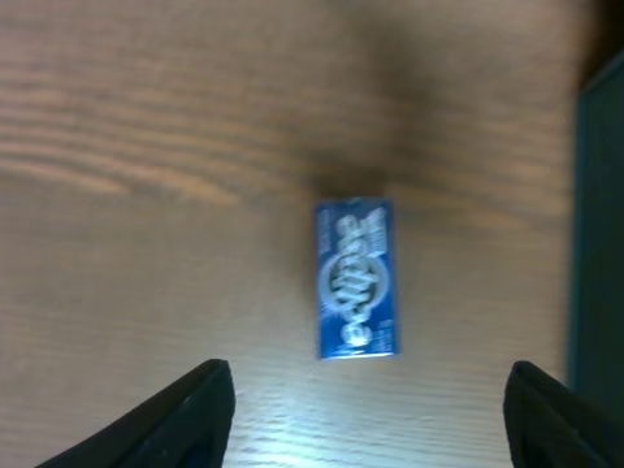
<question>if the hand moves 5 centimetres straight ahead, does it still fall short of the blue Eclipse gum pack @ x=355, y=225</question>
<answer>Yes</answer>
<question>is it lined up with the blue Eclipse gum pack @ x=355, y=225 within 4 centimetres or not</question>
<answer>Yes</answer>
